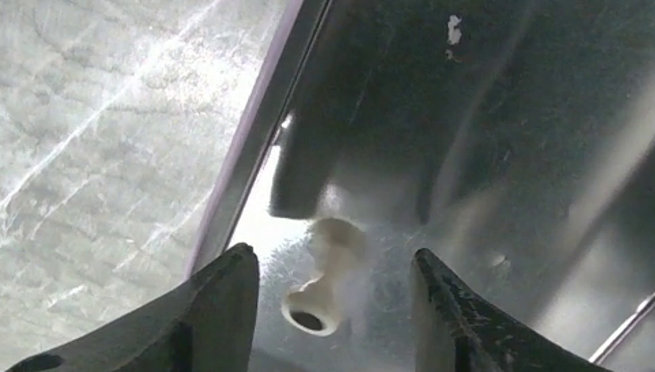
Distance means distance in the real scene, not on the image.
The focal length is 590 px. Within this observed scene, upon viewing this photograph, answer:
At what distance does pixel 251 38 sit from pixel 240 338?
7.2 centimetres

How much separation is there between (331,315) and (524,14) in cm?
9.6

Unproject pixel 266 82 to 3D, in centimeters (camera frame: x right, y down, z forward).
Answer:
(-1.5, -2.6, 15.1)

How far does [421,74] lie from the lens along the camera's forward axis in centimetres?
14.0

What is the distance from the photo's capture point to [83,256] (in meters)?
0.19

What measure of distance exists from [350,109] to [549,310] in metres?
0.08

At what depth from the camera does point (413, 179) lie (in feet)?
0.50

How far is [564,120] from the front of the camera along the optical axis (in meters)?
0.14

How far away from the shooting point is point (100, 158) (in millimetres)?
171

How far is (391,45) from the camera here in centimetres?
13.8

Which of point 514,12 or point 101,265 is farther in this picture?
point 101,265

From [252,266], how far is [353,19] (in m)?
0.06

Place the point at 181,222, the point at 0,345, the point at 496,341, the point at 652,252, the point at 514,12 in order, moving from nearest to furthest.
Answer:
the point at 496,341 → the point at 514,12 → the point at 652,252 → the point at 181,222 → the point at 0,345

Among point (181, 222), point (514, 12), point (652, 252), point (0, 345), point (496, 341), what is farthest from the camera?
point (0, 345)

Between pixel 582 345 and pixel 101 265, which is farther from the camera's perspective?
pixel 101 265

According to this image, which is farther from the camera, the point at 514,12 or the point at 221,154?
the point at 221,154

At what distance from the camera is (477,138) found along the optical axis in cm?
14.5

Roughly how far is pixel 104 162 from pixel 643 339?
0.532 ft

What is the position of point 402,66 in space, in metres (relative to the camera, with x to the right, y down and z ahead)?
(0.018, -0.029, 0.140)

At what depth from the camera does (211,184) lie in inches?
6.63

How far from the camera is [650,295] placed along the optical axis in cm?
15.7

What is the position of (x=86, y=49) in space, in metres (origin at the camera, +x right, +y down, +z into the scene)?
(-0.062, -0.035, 0.156)

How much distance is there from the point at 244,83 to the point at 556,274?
0.325 feet
